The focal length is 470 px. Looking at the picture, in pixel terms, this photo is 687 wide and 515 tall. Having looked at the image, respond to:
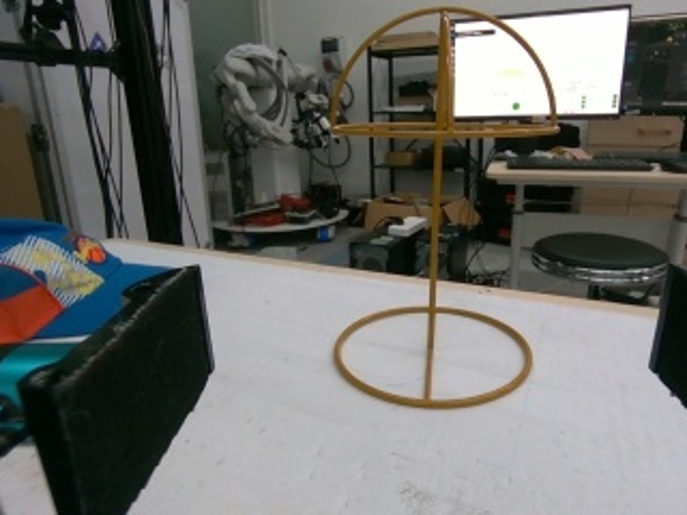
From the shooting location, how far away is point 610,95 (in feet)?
4.959

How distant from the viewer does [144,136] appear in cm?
137.6

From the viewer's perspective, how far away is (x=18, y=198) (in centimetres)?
166.4

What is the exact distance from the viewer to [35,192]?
170.6 cm

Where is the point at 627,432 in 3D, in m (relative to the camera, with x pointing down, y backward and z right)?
(0.107, -0.270, 0.173)

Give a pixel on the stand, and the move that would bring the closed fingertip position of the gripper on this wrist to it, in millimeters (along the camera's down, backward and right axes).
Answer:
[434, 346], offset (68, -276, 59)

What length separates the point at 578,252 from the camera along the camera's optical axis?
110.1cm

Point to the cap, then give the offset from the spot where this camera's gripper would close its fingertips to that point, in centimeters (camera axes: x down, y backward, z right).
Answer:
(1, 286), offset (1.8, -30.8, -30.8)

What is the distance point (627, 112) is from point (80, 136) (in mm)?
1937

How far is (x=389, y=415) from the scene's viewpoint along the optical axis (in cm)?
30.2

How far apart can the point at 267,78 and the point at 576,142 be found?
5.879 feet

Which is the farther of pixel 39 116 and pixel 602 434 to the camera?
pixel 39 116

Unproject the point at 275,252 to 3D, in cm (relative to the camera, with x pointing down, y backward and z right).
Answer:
(-3.3, -287.0, -40.2)

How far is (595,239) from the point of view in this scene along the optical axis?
120.3 cm

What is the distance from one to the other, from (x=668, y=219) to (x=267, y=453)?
6.125 feet

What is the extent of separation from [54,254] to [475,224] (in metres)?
2.623

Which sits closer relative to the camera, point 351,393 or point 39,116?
point 351,393

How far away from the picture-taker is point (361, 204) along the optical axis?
344.2 cm

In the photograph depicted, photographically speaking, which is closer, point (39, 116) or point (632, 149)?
point (39, 116)
